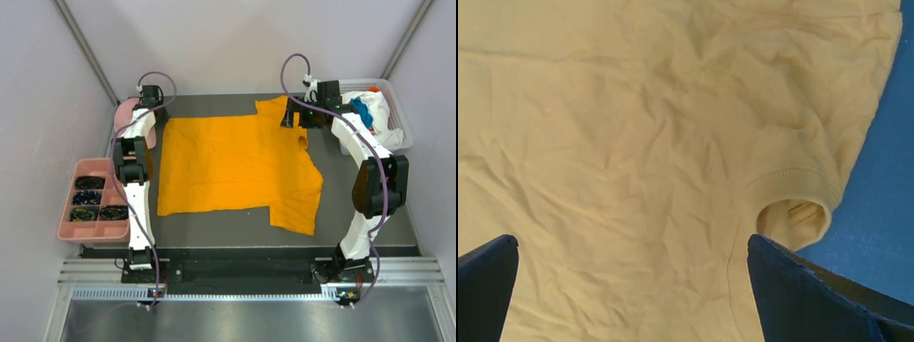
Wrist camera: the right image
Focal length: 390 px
Prompt: How far must the jaws travel forward to reach the level of the sleeve cuff seen at 792,210 (cm)? A rough figure will do. Number only.
Response: 8

Prompt: quick check: the sleeve cuff seen at 792,210 left or right of the tool tip
Response: right

